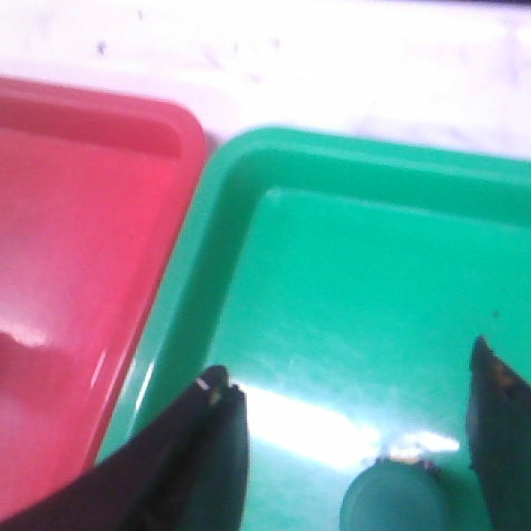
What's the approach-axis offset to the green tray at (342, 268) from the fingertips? About 17.6 cm.
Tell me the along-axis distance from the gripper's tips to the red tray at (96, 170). About 24.7 cm.
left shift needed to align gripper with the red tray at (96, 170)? Yes.
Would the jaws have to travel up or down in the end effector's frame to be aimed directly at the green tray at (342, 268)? Down.
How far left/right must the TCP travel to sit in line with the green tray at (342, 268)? Left 0.5 cm.
